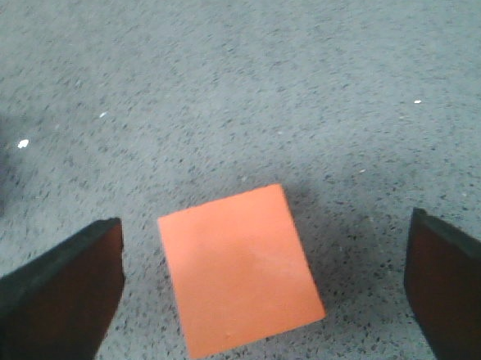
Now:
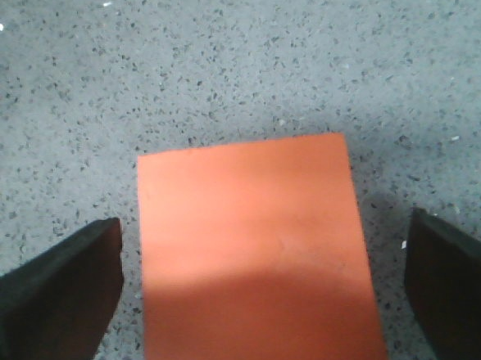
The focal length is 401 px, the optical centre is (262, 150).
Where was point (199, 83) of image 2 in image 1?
[180, 161]
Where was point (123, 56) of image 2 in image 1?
[122, 151]
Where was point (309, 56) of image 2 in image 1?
[255, 129]
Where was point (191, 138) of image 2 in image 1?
[181, 201]
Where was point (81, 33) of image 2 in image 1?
[87, 138]
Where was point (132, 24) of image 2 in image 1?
[124, 127]
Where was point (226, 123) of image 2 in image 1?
[204, 186]
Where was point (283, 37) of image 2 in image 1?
[234, 118]
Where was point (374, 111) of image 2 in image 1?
[306, 161]
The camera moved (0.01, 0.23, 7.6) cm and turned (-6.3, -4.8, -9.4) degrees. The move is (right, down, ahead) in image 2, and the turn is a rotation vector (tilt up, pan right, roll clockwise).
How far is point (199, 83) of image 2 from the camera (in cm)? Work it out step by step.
Same point in image 1: (180, 161)
Lens distortion: small
Corrected for the turn = (180, 161) rotated by (6.3, 4.8, 9.4) degrees = (217, 106)
Shift in y = 106 - 83 = 23 px
Pixels from centre = 106 - 150 = -44 px
Depth = (focal length * move down - pixels from centre * move ahead) / shift = (401 * 0.23 - (-44) * 7.6) / 23 = (92.23 - (-334.4)) / 23 = 426.63 / 23 = 18.5 cm
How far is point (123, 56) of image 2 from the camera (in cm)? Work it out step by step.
Same point in image 1: (122, 151)
Lens distortion: small
Corrected for the turn = (122, 151) rotated by (6.3, 4.8, 9.4) degrees = (163, 88)
Shift in x = 163 - 123 = 40 px
Pixels from centre = 163 - 262 = -99 px
Depth = (focal length * move right - pixels from centre * move ahead) / shift = (401 * 0.01 - (-99) * 7.6) / 40 = (4.01 - (-752.4)) / 40 = 756.41 / 40 = 18.9 cm
